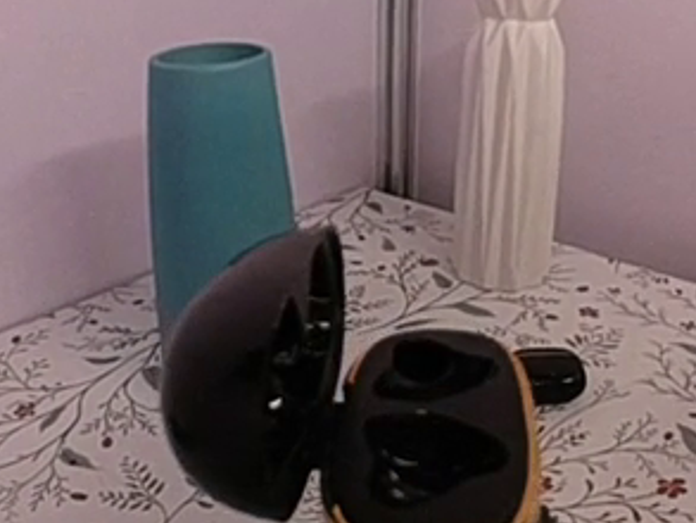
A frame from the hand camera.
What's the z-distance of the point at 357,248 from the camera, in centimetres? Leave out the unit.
72.5
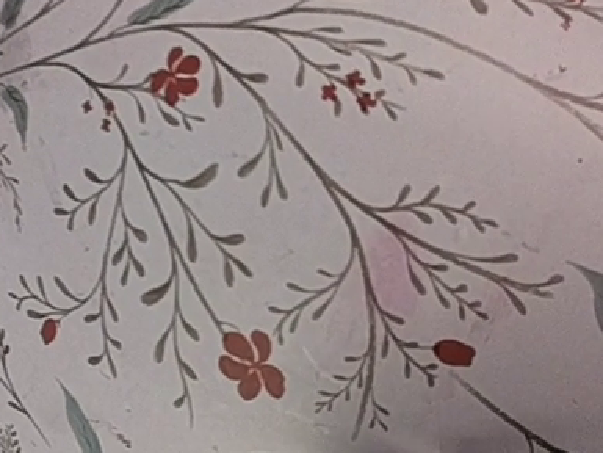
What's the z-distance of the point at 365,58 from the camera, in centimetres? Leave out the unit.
10.7
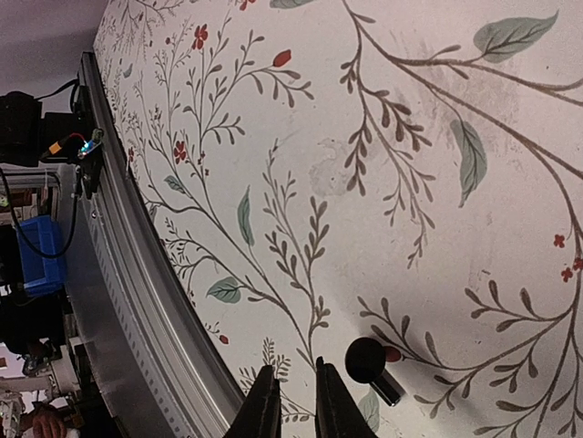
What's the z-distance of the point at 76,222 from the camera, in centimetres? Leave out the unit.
42.8
